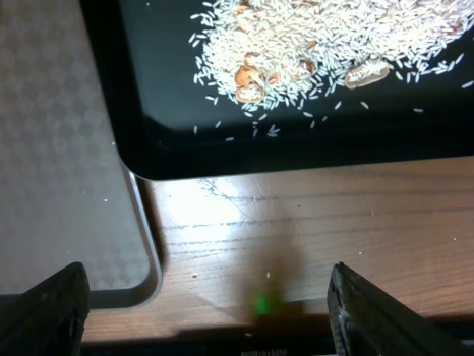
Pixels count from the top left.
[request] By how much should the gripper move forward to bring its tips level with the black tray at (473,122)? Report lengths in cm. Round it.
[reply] Still 15 centimetres.
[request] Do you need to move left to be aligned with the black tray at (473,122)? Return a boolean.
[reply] false
